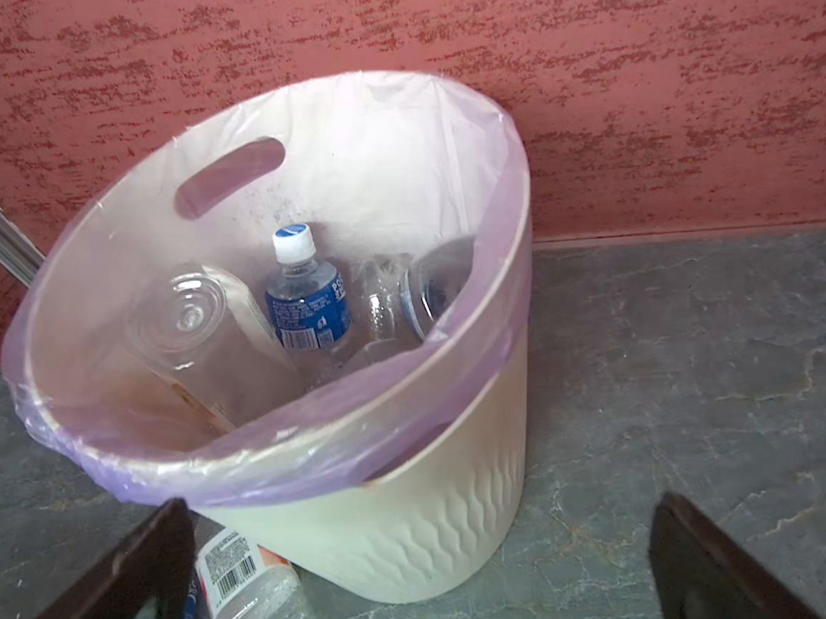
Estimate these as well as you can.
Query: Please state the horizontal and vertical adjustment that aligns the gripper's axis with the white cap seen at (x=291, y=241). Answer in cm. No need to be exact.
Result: Left: 9 centimetres and down: 8 centimetres.
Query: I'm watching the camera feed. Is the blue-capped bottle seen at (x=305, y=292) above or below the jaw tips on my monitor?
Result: Above.
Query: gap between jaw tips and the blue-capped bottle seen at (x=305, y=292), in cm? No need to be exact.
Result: 30 centimetres.
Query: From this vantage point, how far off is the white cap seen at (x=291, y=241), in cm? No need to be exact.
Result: 38 centimetres.
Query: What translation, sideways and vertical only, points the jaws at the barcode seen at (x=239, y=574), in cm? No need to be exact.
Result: Left: 13 centimetres and down: 28 centimetres.
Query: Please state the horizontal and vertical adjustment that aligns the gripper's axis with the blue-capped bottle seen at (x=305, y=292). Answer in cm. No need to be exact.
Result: Left: 8 centimetres and down: 11 centimetres.
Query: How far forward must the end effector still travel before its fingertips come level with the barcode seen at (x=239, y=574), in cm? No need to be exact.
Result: 16 centimetres.
